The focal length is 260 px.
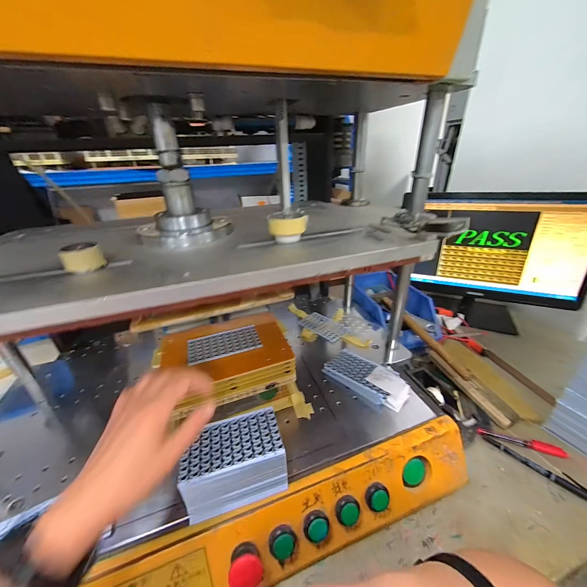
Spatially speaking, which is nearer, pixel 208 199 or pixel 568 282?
pixel 568 282

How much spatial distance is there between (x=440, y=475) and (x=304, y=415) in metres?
0.207

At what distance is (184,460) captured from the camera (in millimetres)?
292

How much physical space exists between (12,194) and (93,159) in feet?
3.231

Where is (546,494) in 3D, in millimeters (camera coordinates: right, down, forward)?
(370, 293, 380)

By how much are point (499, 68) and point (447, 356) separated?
1.160 m

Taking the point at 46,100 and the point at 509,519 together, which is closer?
the point at 509,519

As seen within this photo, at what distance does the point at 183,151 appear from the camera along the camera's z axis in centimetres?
140.7

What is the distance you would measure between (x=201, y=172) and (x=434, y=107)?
1407 millimetres

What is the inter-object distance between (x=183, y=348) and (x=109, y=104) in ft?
1.075

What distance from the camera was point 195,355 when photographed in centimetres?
40.8

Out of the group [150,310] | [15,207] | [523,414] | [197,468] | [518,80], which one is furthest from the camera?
[518,80]

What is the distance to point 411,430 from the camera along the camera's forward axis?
381 millimetres

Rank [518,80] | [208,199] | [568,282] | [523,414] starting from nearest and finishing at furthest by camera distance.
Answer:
[523,414], [568,282], [518,80], [208,199]

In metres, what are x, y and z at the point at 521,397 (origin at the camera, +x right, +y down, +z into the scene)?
(0.447, 0.204, 0.510)

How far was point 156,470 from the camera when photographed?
0.734ft

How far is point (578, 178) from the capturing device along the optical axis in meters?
0.788

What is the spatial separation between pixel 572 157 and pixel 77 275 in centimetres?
127.8

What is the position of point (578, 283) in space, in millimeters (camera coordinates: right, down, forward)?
(671, -23, 610)

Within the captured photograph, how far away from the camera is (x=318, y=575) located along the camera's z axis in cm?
31.6

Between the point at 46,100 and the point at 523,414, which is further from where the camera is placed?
the point at 523,414

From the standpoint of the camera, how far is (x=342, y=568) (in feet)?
1.053

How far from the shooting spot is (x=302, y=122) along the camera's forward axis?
0.476 m
